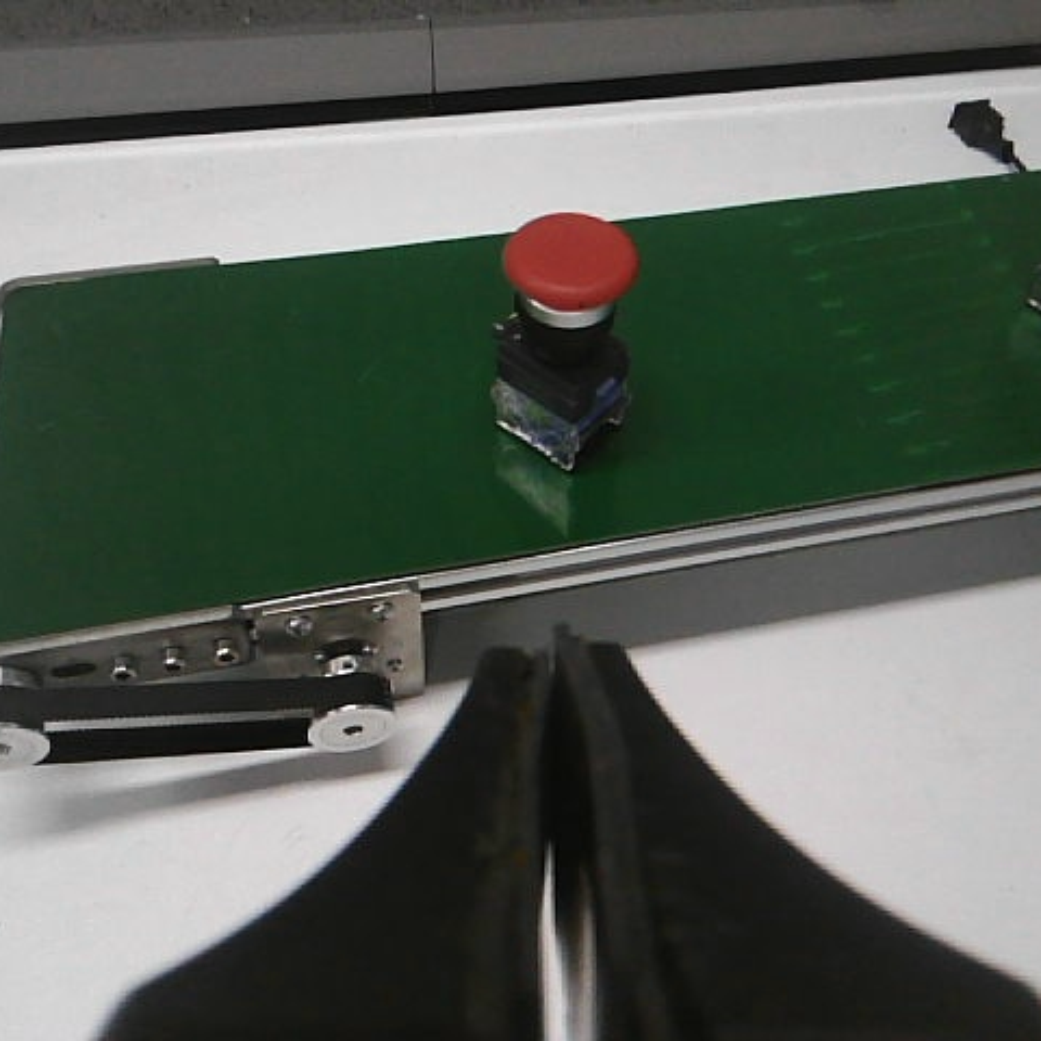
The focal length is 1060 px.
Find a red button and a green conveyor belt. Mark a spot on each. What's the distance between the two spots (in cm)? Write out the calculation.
Red button: pixel (571, 261), depth ≈ 29.6 cm
Green conveyor belt: pixel (243, 432), depth ≈ 35.2 cm
Difference across the image ≈ 11.6 cm
Depth difference = 35.2 − 29.6 = 5.6 cm
Straight-line distance = √(difference across the image² + depth difference²) = √(11.6² + 5.6²) = 12.9 cm
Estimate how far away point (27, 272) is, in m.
0.491
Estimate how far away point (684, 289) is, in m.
0.402
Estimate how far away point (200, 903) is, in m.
0.327
